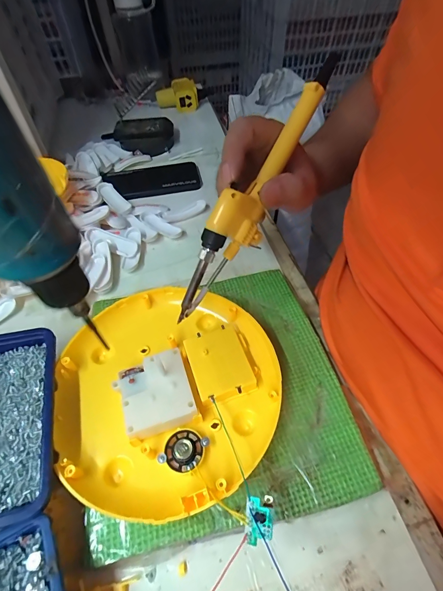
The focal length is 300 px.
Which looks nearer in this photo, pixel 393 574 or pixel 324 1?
pixel 393 574

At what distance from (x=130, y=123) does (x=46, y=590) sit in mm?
625

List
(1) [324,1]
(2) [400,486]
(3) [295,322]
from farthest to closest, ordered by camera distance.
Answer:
(1) [324,1] > (3) [295,322] > (2) [400,486]

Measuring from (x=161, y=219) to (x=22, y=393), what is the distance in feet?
0.905

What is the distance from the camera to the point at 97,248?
0.377 meters

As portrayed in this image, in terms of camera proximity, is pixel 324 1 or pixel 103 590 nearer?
pixel 103 590

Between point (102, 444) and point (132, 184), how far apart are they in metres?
0.403

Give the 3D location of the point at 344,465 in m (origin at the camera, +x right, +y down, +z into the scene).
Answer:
(0.093, 0.129, 0.228)

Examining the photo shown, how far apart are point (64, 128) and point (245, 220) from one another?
66.0 cm

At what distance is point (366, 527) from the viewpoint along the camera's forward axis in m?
0.217

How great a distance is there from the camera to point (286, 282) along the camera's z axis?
1.119 feet

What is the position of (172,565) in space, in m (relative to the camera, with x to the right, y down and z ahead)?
(-0.034, 0.187, 0.208)

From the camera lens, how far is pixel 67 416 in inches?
9.45

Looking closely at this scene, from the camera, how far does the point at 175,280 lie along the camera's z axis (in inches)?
14.47

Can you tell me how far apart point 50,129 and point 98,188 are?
32.5cm

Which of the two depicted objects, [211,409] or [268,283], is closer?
[211,409]

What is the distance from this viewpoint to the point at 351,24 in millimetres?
1402

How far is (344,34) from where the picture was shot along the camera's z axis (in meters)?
1.425

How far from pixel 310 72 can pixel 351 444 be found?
175.8 centimetres

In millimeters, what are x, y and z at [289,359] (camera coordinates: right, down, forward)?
(64, 61, 283)

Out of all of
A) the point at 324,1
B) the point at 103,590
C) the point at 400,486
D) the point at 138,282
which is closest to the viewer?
the point at 103,590

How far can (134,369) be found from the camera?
0.249m

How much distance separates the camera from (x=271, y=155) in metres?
0.243
